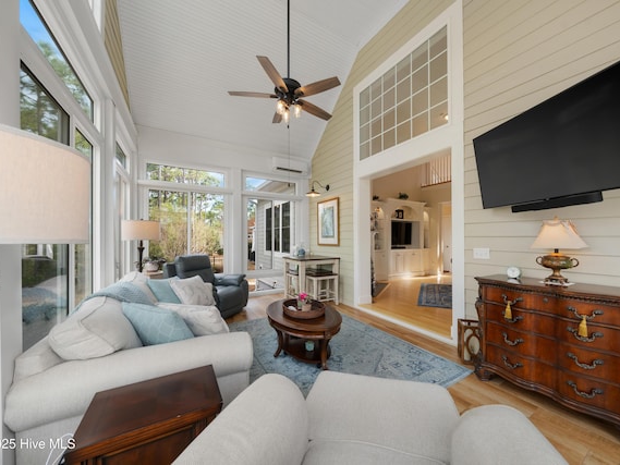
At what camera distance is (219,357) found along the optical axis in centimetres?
146

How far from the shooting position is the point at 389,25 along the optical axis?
3678 mm

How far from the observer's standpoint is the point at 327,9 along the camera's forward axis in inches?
143

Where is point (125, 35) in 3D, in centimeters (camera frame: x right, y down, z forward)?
(-249, -269, 354)

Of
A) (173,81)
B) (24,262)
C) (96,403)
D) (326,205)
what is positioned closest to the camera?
(96,403)

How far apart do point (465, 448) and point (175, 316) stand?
1592mm

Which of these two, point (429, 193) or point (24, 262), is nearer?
point (24, 262)

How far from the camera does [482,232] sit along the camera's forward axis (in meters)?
2.49

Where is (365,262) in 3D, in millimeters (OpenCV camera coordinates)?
(1026, 548, 4384)

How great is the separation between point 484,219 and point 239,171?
4.52 m

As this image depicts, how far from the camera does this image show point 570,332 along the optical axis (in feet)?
5.13

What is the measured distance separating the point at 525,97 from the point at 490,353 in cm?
233

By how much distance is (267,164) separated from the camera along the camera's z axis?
563 cm

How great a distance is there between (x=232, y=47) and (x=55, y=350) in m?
4.28

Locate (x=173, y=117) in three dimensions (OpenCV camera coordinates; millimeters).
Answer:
(-2418, -2080, 4605)

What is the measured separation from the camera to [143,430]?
920mm

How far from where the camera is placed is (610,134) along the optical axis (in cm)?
147

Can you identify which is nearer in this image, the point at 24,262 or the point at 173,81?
the point at 24,262

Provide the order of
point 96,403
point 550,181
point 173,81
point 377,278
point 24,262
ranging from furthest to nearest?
point 377,278 > point 173,81 > point 550,181 > point 24,262 > point 96,403

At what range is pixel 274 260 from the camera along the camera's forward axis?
622cm

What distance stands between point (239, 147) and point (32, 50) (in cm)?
396

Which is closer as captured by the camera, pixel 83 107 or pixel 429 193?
pixel 83 107

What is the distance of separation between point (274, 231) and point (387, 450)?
559 cm
